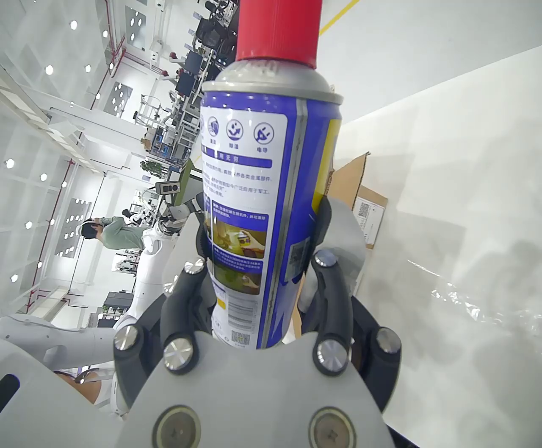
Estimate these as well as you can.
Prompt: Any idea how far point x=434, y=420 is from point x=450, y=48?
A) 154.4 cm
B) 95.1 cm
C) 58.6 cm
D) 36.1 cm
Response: A

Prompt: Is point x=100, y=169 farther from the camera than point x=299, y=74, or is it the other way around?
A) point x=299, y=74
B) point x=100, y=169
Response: B

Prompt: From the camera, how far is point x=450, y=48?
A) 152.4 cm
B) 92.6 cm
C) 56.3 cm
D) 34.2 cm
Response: B

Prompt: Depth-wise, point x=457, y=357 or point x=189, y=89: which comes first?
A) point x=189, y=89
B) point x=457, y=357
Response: B

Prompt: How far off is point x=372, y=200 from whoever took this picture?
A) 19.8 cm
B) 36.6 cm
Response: B

